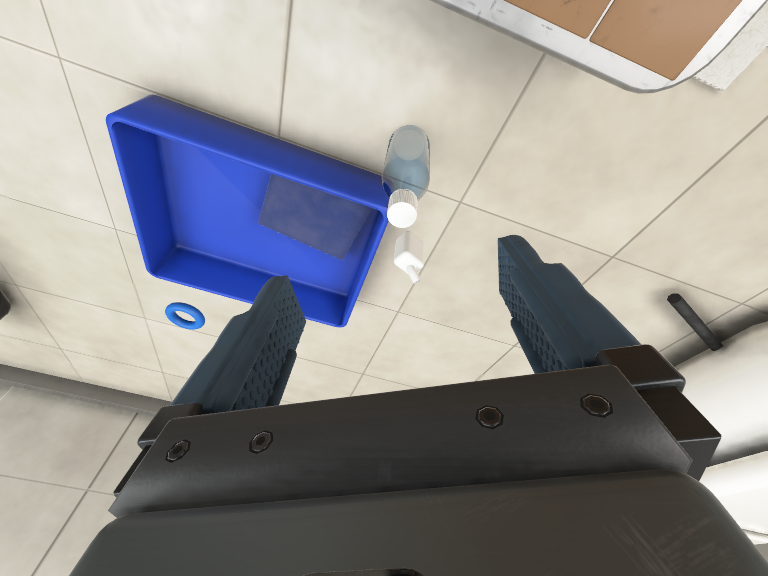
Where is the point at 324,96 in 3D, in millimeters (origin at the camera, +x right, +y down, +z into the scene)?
(-81, -262, 447)

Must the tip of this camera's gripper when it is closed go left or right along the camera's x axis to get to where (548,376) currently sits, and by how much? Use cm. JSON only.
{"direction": "right", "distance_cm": 2.7}

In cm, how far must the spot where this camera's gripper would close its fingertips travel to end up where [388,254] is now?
48.2

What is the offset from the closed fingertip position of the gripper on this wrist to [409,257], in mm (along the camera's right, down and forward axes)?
(19, -25, 145)

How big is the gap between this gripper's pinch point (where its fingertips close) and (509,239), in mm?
54

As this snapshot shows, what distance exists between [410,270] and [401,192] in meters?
0.101

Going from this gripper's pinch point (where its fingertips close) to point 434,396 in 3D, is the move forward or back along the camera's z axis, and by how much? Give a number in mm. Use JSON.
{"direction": "back", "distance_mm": 90}

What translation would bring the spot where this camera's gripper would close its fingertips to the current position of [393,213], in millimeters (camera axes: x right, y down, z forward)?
(5, -77, 194)

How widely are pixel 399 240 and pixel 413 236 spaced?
0.047 feet

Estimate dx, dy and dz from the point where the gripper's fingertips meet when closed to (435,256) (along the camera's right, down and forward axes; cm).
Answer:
(9.3, -5.8, 47.0)

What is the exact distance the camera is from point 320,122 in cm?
47.2

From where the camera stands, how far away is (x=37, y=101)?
0.489m

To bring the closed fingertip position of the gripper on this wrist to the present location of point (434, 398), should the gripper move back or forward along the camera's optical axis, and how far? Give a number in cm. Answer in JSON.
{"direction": "back", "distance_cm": 9.0}

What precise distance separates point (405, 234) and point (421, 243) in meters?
0.019

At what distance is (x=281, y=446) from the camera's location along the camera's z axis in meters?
0.061

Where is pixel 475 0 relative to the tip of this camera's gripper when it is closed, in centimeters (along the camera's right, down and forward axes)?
(6.8, -22.7, 10.8)

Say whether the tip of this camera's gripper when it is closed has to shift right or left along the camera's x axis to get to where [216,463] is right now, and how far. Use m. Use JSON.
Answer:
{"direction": "left", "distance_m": 0.036}

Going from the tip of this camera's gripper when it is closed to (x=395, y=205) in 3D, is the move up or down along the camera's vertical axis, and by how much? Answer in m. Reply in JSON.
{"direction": "up", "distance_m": 0.083}

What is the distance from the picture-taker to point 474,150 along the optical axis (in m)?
0.479

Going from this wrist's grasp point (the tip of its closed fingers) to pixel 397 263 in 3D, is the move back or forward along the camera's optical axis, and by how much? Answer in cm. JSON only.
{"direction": "forward", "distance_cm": 15.1}
